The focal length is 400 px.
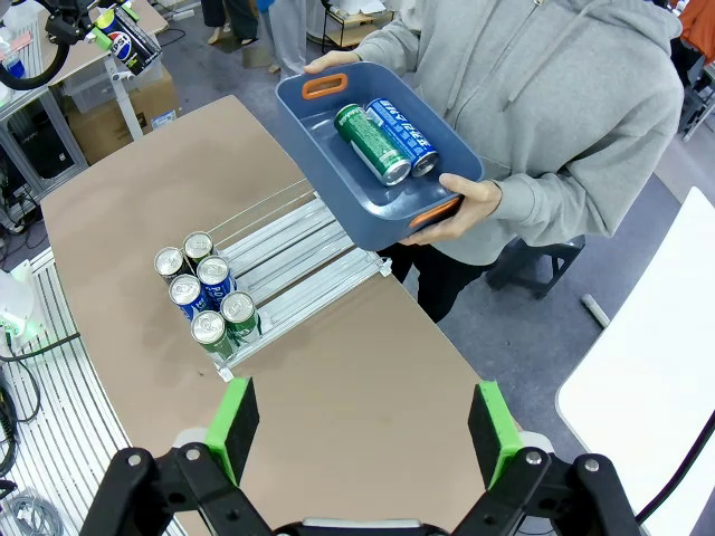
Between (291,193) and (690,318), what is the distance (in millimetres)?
1120

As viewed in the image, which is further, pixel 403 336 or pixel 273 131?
pixel 273 131

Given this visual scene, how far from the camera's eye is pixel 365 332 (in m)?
0.734

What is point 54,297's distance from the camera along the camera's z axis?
2.680ft

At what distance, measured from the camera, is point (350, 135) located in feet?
1.910

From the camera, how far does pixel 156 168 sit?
33.51 inches

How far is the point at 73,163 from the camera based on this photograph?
1636 millimetres

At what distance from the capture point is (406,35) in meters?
0.649

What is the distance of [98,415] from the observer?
722 millimetres

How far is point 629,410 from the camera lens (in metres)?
0.717

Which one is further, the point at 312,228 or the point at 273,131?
the point at 273,131

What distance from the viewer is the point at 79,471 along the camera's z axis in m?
0.658

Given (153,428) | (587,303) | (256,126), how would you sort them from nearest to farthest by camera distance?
(153,428)
(256,126)
(587,303)

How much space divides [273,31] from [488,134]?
6.064 ft

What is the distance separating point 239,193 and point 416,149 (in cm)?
44.3

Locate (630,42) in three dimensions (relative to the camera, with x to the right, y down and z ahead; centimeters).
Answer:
(35.7, -30.5, 36.9)

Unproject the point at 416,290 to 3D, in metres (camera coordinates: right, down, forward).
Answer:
(0.265, 0.060, 1.764)

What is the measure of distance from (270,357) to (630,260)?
7.334ft

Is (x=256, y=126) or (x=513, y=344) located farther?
(x=513, y=344)

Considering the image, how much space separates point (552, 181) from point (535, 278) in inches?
55.98

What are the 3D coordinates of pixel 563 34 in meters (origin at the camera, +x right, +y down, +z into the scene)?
(0.273, -0.321, 0.410)

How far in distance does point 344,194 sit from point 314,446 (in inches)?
16.34

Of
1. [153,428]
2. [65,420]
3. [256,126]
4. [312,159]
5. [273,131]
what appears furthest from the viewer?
[273,131]
